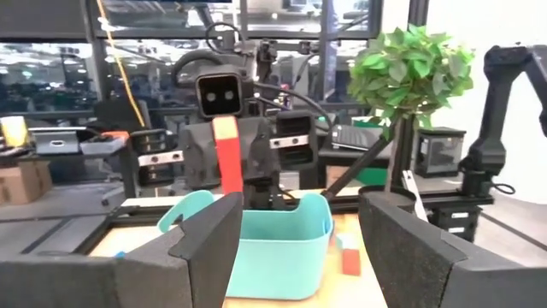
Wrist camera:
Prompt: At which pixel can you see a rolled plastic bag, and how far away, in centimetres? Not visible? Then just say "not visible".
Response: not visible

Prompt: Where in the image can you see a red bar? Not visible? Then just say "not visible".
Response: [227, 158]

